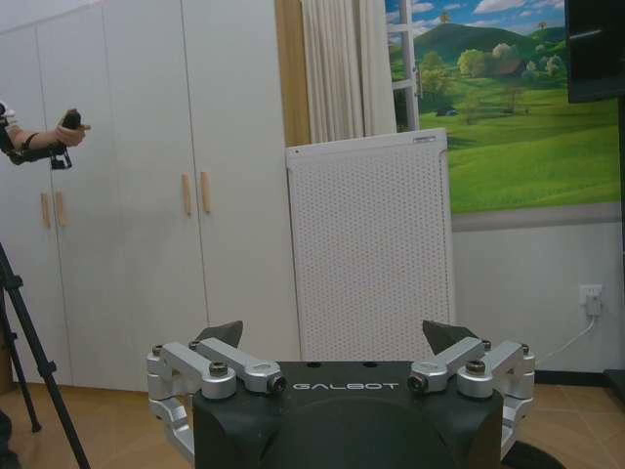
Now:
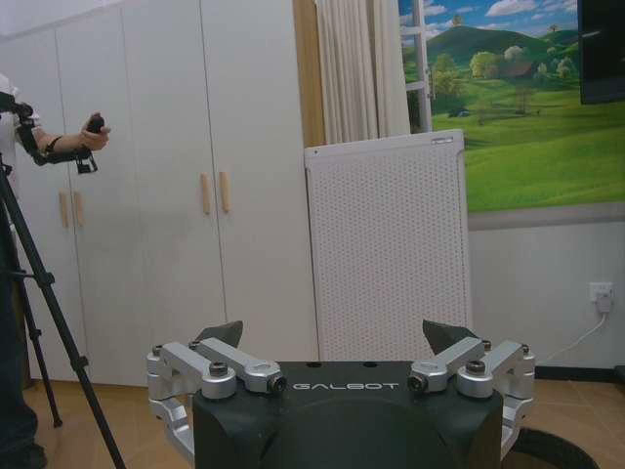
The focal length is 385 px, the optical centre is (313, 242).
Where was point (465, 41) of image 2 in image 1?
[453, 39]
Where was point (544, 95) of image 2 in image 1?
[532, 93]
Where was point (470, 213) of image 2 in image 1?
[455, 214]
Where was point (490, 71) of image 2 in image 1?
[478, 70]
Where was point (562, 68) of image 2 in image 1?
[550, 66]
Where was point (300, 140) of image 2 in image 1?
[281, 139]
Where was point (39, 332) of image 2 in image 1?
[14, 335]
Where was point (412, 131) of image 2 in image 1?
[398, 130]
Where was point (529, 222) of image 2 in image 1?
[518, 223]
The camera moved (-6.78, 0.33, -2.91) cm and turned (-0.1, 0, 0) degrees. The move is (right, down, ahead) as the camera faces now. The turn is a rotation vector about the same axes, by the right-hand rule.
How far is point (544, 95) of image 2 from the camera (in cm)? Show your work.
In image 1: (532, 93)
Lens distortion: small
Corrected for the turn = (532, 93) rotated by (0.1, 0, 0) degrees = (532, 92)
Parallax in x = 532 − 544 = -12 px
Pixels from centre = 532 − 313 = 219 px
Depth = (focal length × move right − pixels from centre × move ahead) / parallax = (385 × (-6.78) − 219 × (-2.91)) / (-12) = (-2610.3 − (-637.29)) / (-12) = -1973.01 / (-12) = 164.4 cm
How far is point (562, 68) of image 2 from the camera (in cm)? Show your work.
In image 1: (550, 66)
Lens distortion: small
Corrected for the turn = (550, 66) rotated by (0.1, 0, 0) degrees = (550, 65)
Parallax in x = 550 − 562 = -12 px
Pixels from centre = 550 − 313 = 237 px
Depth = (focal length × move right − pixels from centre × move ahead) / parallax = (385 × (-6.78) − 237 × (-2.91)) / (-12) = (-2610.3 − (-689.67)) / (-12) = -1920.63 / (-12) = 160.1 cm
